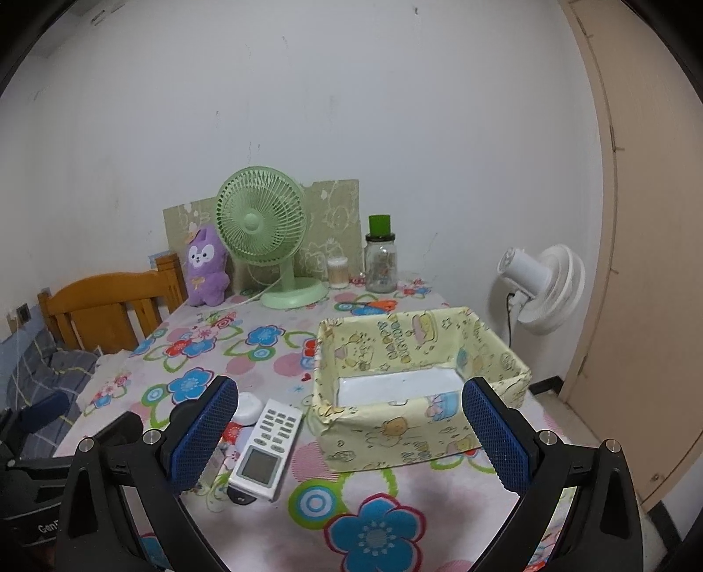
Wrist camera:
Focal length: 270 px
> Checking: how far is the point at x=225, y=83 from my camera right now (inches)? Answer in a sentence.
The point at x=225, y=83 lies at roughly 20.5 in from the camera.
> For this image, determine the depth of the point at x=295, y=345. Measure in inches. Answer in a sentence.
The point at x=295, y=345 sits 18.3 in from the camera.
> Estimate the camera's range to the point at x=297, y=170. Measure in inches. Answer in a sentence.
The z-distance from the camera to the point at x=297, y=170 is 25.9 in.
